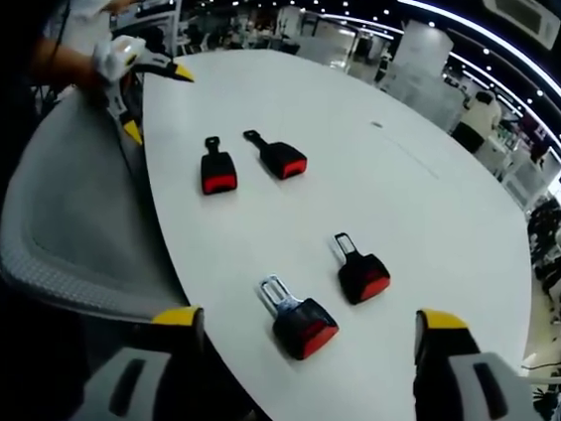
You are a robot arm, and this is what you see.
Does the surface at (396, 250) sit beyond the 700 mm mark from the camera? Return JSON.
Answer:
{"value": false}
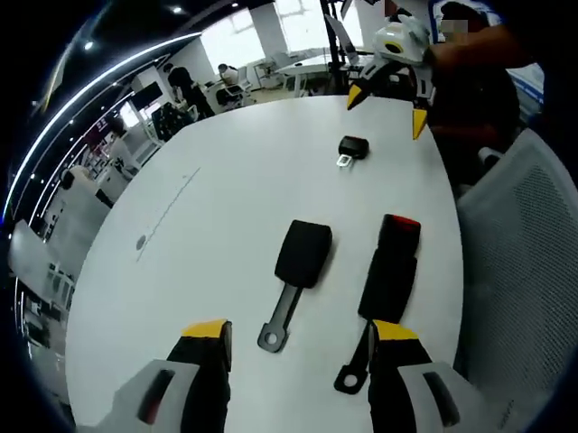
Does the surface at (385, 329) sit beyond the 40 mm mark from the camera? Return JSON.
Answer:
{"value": true}
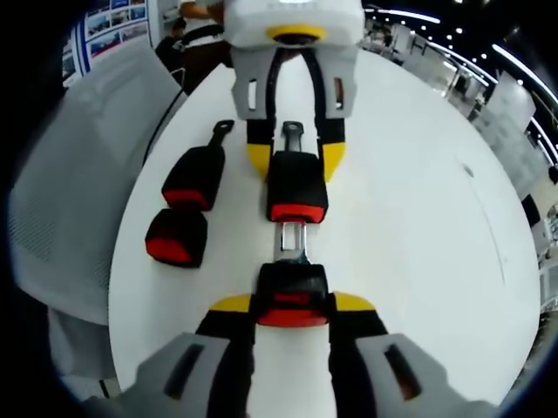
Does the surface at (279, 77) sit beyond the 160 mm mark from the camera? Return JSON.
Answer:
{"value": true}
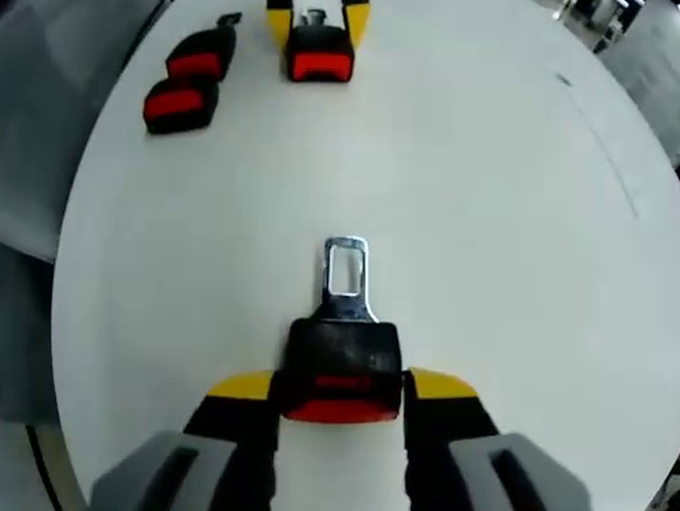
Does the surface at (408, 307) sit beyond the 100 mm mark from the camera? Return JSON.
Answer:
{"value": true}
